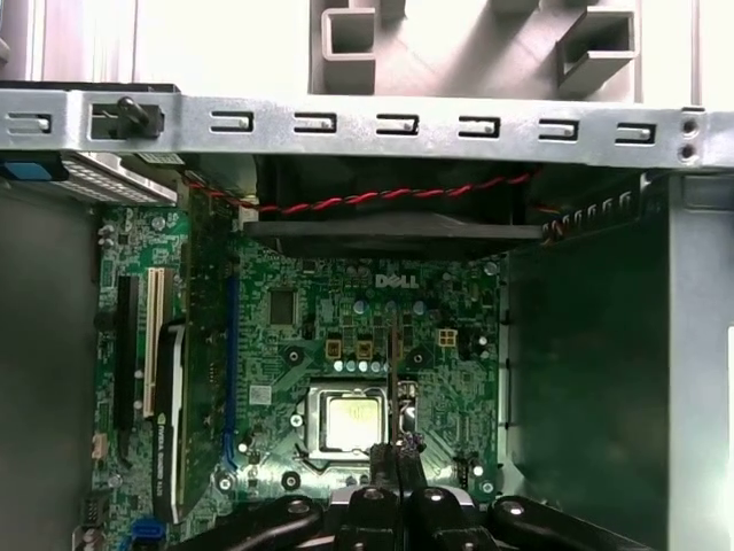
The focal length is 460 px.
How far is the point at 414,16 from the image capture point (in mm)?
291

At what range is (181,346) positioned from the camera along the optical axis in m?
0.205

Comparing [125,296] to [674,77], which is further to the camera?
[674,77]

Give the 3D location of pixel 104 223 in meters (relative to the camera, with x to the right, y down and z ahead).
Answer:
(-0.159, -0.036, 0.275)

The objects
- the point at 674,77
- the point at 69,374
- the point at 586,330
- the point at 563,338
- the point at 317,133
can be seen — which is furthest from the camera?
the point at 674,77

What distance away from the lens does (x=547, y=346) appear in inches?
8.93

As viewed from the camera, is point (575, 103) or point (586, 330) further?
point (586, 330)

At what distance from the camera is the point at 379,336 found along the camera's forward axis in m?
0.276

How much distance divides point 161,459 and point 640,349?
0.199 m

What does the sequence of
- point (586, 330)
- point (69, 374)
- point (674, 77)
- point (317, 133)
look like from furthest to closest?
point (674, 77)
point (69, 374)
point (586, 330)
point (317, 133)

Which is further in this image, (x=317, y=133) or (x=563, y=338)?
(x=563, y=338)

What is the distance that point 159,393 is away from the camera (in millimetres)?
203

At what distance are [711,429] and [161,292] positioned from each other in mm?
257

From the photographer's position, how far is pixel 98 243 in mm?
275

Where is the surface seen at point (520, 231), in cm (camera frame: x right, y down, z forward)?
(4.6, -1.5, 13.5)

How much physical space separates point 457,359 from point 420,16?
0.220 metres

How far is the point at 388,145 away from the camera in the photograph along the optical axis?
0.397ft

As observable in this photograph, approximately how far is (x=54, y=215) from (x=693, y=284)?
28.7cm

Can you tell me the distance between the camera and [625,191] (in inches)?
6.31

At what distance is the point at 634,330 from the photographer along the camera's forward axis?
15.5 centimetres

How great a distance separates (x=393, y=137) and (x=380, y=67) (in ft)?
0.643

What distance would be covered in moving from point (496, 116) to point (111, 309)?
0.248 metres

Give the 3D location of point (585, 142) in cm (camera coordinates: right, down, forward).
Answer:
(6.0, -3.8, 12.3)
